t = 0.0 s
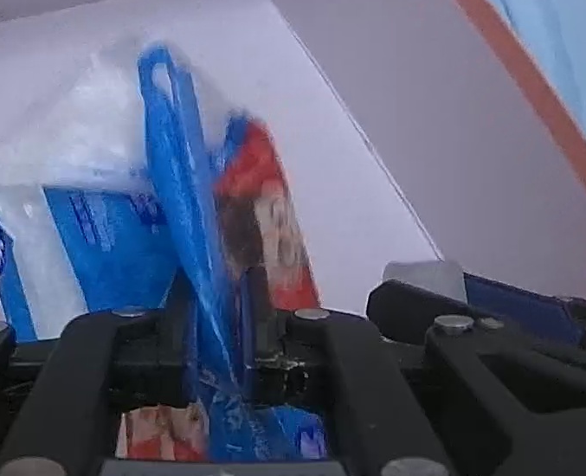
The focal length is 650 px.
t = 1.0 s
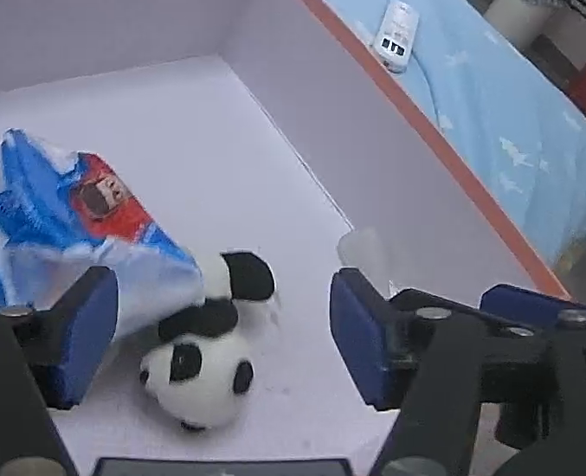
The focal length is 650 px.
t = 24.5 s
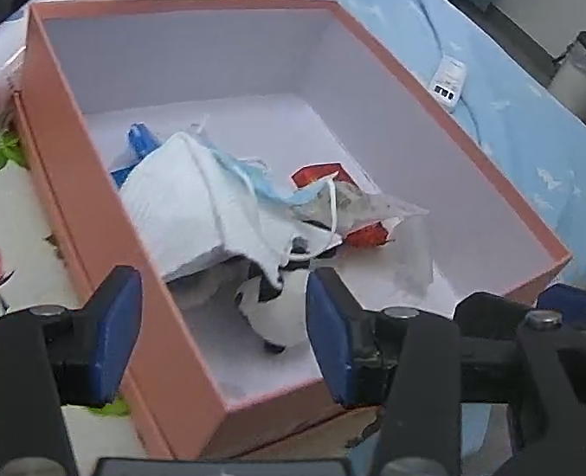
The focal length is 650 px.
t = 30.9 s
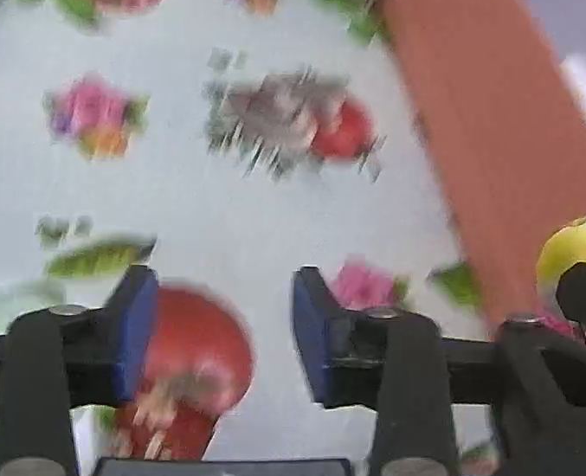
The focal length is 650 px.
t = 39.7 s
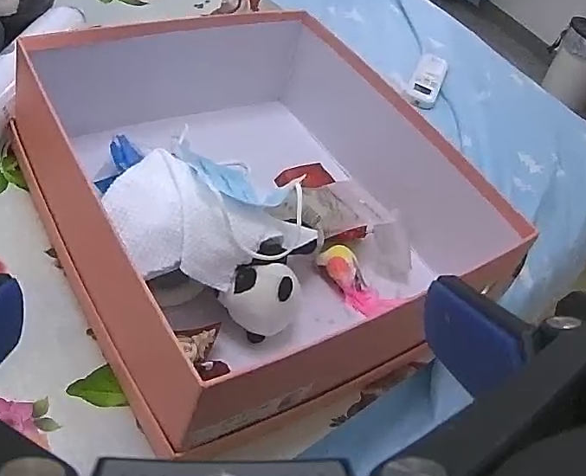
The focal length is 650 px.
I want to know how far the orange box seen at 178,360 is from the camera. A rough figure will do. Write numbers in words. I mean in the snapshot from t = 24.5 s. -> Three hundred fourteen millimetres.
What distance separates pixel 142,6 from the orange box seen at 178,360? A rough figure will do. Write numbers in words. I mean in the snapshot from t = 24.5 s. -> Three hundred twelve millimetres.
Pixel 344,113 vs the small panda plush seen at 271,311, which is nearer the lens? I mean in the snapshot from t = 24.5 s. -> The small panda plush seen at 271,311.
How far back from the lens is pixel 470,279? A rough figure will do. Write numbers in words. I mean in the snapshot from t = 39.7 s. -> Four hundred forty-seven millimetres.
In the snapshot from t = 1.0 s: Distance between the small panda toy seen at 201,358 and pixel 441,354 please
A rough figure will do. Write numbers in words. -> Two hundred thirty-five millimetres.
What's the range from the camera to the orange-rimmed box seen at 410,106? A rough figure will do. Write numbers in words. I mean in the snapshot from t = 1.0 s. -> Four hundred fifteen millimetres.
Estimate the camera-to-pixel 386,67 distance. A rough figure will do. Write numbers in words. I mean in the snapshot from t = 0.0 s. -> Three hundred twenty-six millimetres.
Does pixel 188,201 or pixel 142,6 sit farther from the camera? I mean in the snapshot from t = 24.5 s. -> Pixel 142,6.
